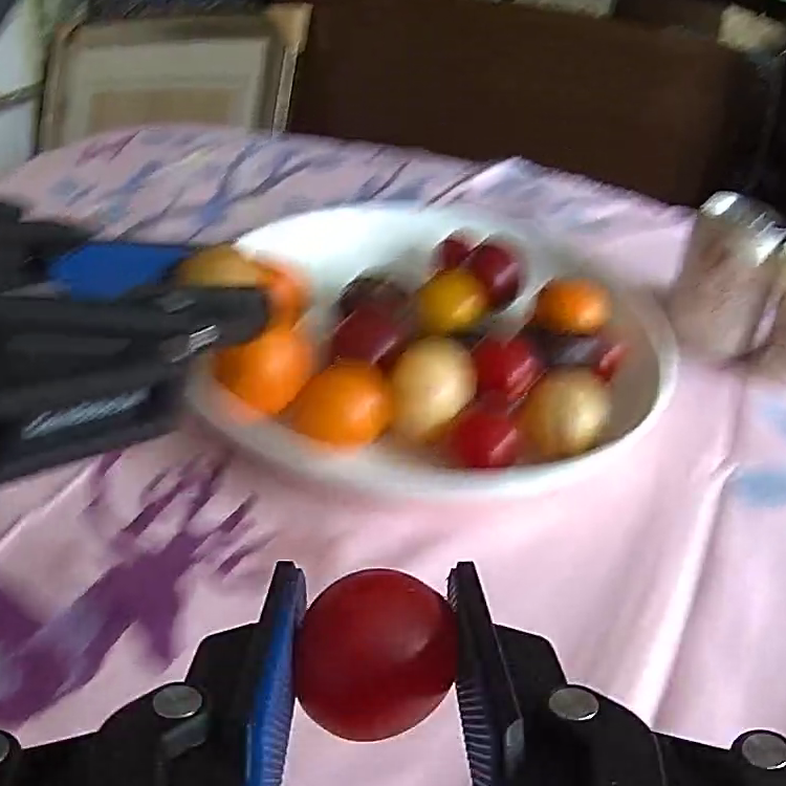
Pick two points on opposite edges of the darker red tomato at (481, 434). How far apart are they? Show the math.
Physical size ≈ 2.9 cm
Edges: (449, 434), (519, 434)
Apparent size = 519 - 449 = 70 px
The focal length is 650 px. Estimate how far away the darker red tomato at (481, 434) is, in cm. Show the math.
Distance = focal length · physical size / apparent size = 650 · 2.9 / 70 = 26.9 cm
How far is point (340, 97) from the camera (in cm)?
112.8
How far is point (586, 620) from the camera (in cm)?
22.9
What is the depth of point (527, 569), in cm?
24.8
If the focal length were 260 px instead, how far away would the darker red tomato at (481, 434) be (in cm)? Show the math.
Distance = focal length · physical size / apparent size = 260 · 2.9 / 70 = 10.8 cm
